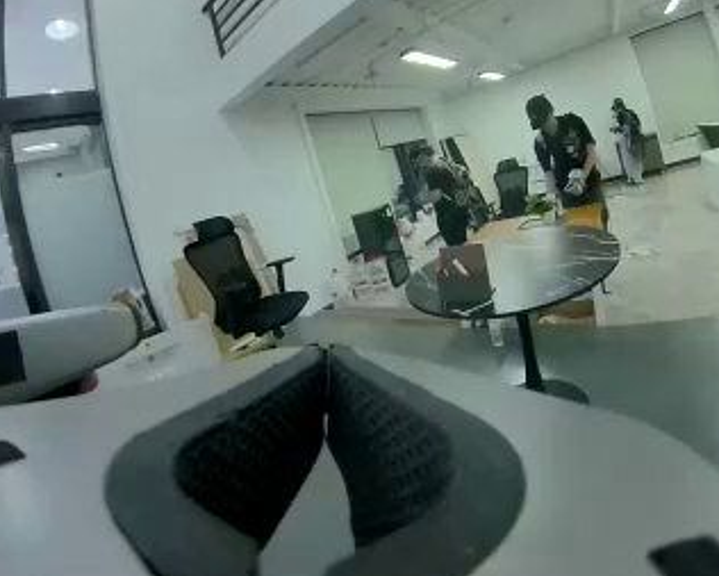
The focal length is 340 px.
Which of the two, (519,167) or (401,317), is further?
(519,167)

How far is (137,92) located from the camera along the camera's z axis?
8.989 feet

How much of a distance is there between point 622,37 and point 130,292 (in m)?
8.364

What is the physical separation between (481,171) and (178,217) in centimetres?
610.3

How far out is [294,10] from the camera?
218.4cm

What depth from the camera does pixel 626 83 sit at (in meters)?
4.760

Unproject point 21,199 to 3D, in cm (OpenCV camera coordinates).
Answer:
(-314.5, -59.0, 231.5)

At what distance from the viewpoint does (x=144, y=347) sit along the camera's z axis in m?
2.662

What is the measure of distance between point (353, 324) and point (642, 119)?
6.325 m

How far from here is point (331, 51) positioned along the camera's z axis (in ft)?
10.586

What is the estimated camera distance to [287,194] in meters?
4.257

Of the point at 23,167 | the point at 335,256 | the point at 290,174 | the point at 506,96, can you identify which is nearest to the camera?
the point at 23,167

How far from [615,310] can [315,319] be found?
9.640ft

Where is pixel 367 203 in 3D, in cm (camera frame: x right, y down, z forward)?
(14.7, -139.1, 569.5)

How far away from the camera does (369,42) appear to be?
3264mm

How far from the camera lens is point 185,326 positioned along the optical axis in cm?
288.6

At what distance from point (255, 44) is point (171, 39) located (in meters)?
1.279

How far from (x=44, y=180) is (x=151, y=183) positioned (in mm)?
1085

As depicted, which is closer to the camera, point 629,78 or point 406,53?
point 406,53

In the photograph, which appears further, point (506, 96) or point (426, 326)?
point (506, 96)

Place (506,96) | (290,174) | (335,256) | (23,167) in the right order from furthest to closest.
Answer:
(506,96)
(335,256)
(290,174)
(23,167)

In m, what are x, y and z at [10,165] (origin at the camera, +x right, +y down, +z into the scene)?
(-3.279, -0.893, 2.182)

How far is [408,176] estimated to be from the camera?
6663 mm
